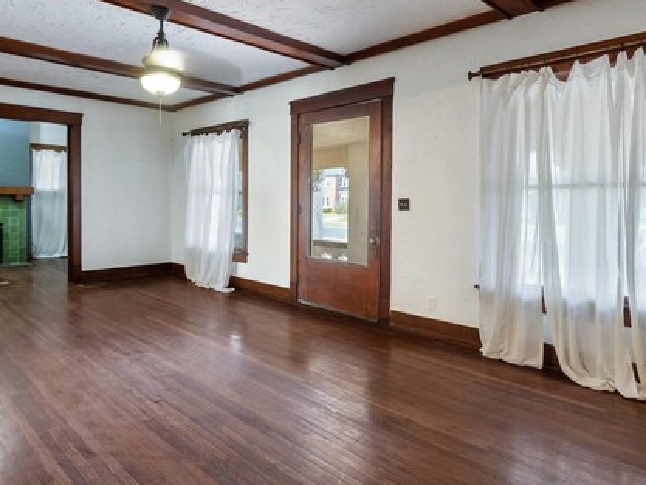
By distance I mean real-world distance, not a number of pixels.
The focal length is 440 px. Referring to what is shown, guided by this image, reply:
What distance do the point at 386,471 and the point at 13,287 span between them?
18.8 feet

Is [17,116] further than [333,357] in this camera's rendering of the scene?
Yes

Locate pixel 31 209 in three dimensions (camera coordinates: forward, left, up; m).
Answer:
(8.12, 5.84, 0.64)

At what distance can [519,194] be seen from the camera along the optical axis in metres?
3.55

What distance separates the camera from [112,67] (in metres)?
4.48

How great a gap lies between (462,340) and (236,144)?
3.56 metres

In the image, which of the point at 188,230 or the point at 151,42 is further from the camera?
the point at 188,230

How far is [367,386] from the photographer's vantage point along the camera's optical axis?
308cm

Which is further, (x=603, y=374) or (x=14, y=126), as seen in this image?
(x=14, y=126)

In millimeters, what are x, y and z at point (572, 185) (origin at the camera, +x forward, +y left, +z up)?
(3316, -1687, 409)

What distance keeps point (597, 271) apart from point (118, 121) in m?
6.13

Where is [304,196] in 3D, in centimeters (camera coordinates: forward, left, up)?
(508, 24, 54)

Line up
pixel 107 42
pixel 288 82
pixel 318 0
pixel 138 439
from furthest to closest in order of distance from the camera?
pixel 288 82 > pixel 107 42 > pixel 318 0 > pixel 138 439

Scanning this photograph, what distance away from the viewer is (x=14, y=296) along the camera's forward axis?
5.09 m

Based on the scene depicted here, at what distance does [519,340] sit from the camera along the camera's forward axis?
3.62 m

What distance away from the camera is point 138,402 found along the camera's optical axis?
8.65 feet

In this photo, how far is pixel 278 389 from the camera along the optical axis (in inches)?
116

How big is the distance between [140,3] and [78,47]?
1479mm

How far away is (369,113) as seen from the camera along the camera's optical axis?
4488mm

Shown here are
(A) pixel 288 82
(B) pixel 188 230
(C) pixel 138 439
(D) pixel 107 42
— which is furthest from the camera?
(B) pixel 188 230

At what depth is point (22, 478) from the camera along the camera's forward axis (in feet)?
6.10

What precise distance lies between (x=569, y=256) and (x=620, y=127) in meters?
0.89

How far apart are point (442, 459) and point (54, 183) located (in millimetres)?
8842
